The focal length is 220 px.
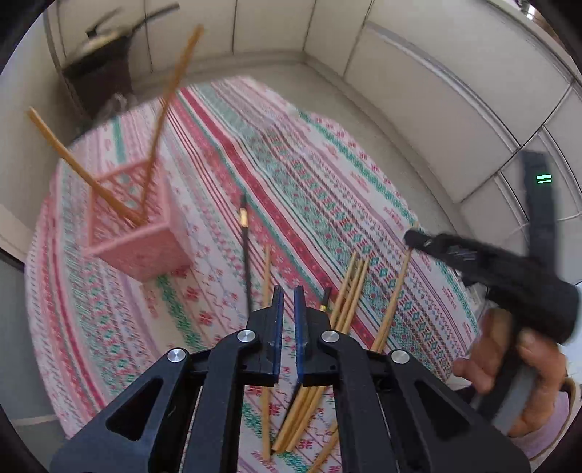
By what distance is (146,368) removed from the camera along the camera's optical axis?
165 millimetres

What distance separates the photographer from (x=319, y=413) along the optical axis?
17.7 cm

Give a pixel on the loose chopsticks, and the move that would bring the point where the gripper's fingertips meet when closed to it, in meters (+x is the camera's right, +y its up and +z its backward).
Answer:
[351, 287], offset (0.067, -0.020, -0.108)

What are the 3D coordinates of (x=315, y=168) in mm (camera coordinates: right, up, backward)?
(35, 98, -306)

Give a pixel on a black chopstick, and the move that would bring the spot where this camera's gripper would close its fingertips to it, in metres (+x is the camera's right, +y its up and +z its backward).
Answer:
(247, 262), offset (-0.046, 0.009, -0.104)

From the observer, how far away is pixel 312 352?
0.244 ft

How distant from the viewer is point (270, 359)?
0.232 ft

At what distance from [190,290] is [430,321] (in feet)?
0.958

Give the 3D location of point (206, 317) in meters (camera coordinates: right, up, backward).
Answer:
(-0.084, -0.079, -0.203)

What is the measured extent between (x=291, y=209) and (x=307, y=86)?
939mm

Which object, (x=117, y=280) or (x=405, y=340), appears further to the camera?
(x=405, y=340)

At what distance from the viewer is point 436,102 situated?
20.06 inches

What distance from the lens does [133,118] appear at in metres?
0.293

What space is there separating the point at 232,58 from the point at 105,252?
1193 millimetres

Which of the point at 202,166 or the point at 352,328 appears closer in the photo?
the point at 352,328

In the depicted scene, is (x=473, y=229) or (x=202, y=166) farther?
(x=473, y=229)

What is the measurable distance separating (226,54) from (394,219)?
1.134 metres

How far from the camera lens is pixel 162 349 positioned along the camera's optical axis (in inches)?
7.04

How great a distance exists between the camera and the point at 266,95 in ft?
1.191
